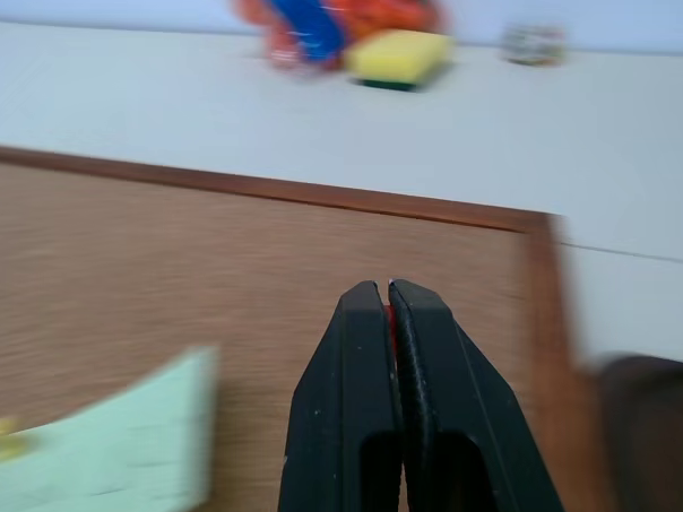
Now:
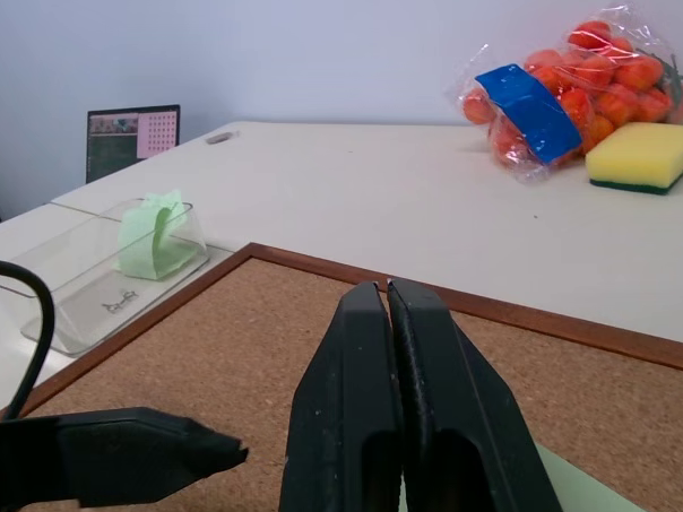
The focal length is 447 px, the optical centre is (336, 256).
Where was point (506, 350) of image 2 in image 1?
[250, 216]
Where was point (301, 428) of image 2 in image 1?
on the gripper
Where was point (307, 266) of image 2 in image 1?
[41, 162]
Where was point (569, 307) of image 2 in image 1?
[320, 180]
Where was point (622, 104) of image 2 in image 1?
[382, 8]
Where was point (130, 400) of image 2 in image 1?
out of view
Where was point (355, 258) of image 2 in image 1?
[108, 155]
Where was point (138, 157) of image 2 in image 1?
out of view
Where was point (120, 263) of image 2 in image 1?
out of view
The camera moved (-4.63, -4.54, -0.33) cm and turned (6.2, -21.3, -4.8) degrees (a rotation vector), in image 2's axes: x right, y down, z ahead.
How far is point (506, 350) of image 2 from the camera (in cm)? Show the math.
In image 1: (250, 216)
Lens distortion: small
With the camera's turn undone = (250, 216) rotated by (-6.2, 21.3, 4.8) degrees = (420, 265)
Shift in x = 420 - 506 = -86 px
Pixels from centre = 420 - 336 = 84 px
Depth = (focal length * move right - pixels from centre * move ahead) / shift = (447 * (-4.63) - 84 * (-0.33)) / (-86) = (-2069.61 - (-27.72)) / (-86) = -2041.89 / (-86) = 23.7 cm
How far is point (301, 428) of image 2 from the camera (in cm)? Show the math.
In image 1: it moves with the camera, so can't triangulate
Depth ~ 6.0 cm
